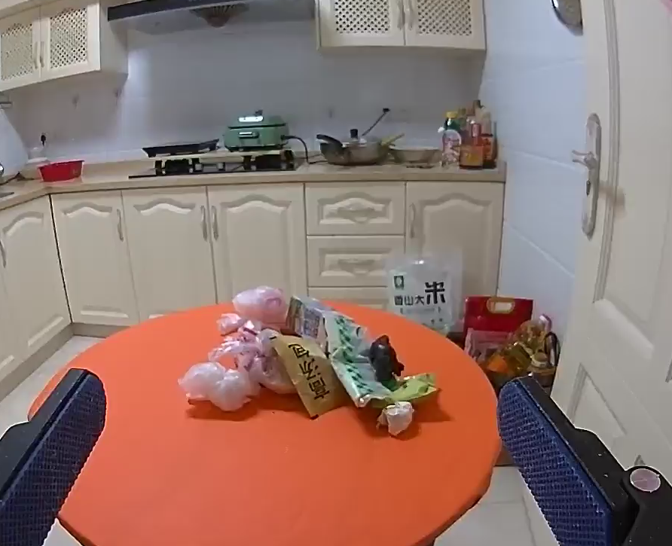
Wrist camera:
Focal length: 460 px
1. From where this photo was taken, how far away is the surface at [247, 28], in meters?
2.147m.
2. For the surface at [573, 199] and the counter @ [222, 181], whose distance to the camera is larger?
The counter @ [222, 181].
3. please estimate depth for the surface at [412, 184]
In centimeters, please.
185.1cm.
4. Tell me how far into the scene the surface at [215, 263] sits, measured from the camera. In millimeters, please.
2055mm.
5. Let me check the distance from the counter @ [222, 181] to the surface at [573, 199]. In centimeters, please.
137.7cm.
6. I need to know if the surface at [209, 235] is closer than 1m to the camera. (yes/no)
No.
